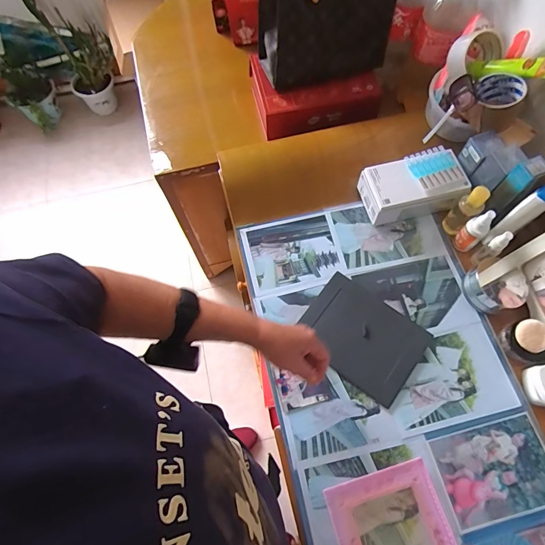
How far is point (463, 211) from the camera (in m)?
0.66
